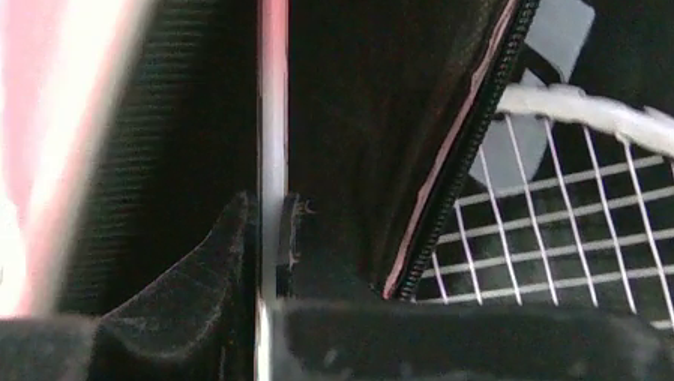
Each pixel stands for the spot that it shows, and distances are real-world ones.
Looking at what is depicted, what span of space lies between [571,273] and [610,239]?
0.56 inches

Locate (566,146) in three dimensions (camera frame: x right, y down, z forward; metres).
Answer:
(0.058, -0.011, 0.167)

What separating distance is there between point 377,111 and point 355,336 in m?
0.13

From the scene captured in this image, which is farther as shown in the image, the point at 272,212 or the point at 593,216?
the point at 593,216

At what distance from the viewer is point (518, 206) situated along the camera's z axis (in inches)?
6.99

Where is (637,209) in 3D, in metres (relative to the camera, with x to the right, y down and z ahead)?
(0.070, 0.004, 0.157)

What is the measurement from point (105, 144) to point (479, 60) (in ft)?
0.29

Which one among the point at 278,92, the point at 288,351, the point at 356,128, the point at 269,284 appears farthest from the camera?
the point at 356,128

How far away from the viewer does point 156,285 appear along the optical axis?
9.1 centimetres

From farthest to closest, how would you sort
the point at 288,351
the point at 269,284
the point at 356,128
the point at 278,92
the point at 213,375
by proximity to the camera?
the point at 356,128 → the point at 278,92 → the point at 269,284 → the point at 213,375 → the point at 288,351

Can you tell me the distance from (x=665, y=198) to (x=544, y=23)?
0.172 ft

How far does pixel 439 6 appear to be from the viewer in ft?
0.51

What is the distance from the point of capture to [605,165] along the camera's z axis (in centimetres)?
16.0

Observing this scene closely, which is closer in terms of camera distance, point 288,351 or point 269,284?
point 288,351

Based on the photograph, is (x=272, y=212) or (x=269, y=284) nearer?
(x=269, y=284)

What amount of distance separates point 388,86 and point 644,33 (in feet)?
0.20

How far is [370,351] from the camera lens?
33mm

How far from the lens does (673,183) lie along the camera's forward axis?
0.491 feet

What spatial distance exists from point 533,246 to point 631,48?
0.06m

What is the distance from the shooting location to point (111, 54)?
0.364ft

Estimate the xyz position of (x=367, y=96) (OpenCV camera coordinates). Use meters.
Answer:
(0.007, -0.023, 0.156)

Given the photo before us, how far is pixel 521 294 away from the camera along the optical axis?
18.0 centimetres

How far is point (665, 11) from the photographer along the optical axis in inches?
5.96
